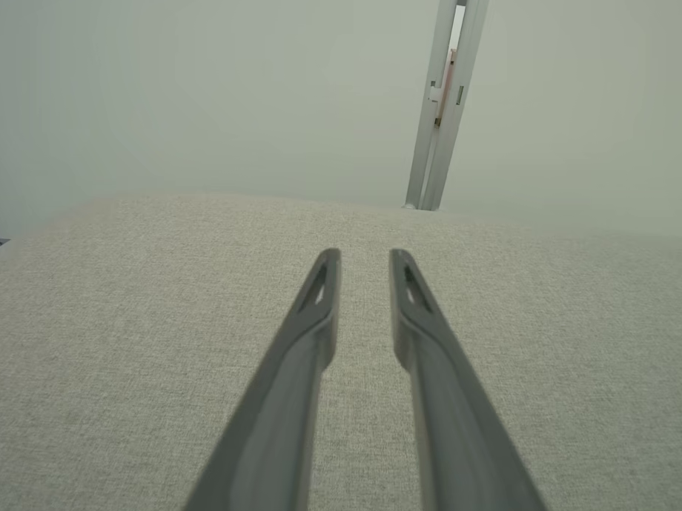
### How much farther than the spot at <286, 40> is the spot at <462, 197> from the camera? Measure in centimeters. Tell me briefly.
Close to 15 centimetres.

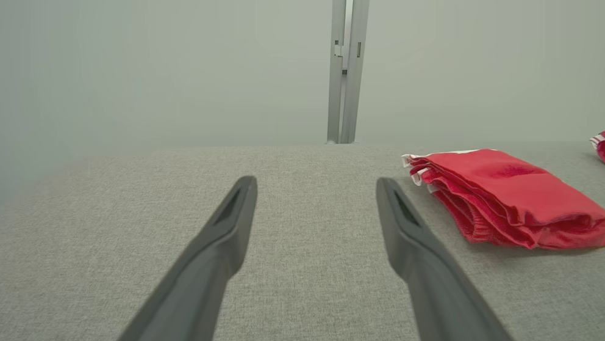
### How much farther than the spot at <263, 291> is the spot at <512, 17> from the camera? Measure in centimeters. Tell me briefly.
Close to 48 centimetres.

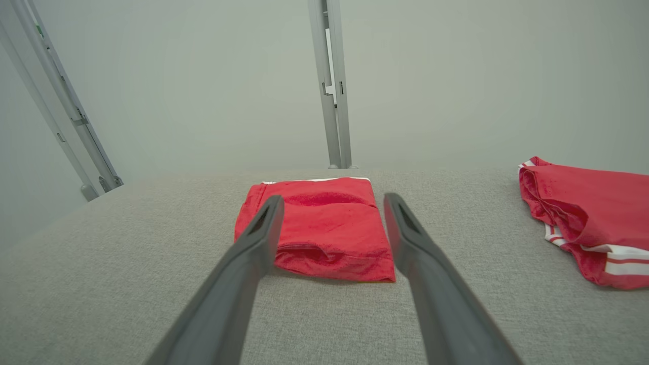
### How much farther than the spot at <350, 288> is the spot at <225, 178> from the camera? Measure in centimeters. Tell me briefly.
Close to 28 centimetres.

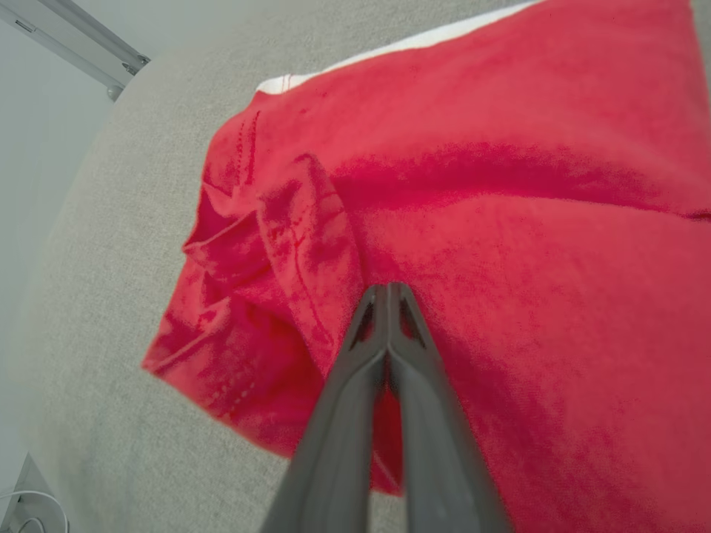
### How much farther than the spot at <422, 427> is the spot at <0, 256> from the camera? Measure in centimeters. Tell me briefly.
Close to 77 centimetres.

